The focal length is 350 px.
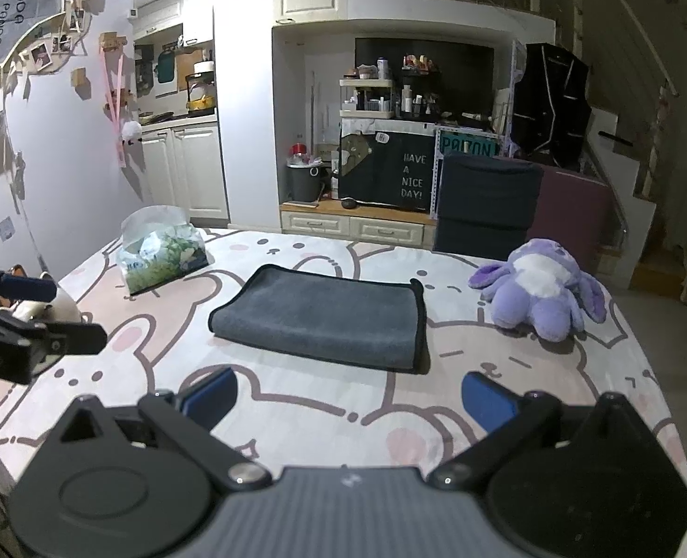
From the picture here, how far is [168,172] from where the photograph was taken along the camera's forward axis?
247.2cm

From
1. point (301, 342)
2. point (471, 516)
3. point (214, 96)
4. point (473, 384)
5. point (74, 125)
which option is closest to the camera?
point (471, 516)

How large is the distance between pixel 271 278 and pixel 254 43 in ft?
6.474

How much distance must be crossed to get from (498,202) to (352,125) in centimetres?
124.8

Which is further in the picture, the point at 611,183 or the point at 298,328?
the point at 611,183

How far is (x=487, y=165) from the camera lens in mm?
1124

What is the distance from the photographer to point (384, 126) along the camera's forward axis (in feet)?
6.629

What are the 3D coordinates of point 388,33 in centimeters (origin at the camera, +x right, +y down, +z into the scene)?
(30.0, -168.9, 194.1)

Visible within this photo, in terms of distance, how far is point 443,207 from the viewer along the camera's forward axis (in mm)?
1239

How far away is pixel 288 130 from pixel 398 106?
2.554 feet

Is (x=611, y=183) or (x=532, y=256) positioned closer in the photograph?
(x=532, y=256)

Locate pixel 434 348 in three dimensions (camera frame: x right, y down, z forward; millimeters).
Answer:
(126, 96, 465)

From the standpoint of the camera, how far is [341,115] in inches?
80.63

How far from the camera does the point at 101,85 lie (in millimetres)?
855

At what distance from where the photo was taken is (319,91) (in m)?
2.331

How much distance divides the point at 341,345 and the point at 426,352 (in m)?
0.118

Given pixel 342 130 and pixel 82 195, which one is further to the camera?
pixel 342 130

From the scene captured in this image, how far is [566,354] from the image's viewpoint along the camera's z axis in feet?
1.437

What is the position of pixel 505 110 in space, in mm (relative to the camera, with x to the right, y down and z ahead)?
(944, -1004, 1717)

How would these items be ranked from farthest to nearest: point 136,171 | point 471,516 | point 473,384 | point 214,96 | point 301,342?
point 214,96, point 136,171, point 301,342, point 473,384, point 471,516

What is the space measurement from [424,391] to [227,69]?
2336 millimetres

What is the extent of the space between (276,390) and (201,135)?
94.23 inches

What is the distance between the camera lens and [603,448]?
5.2cm
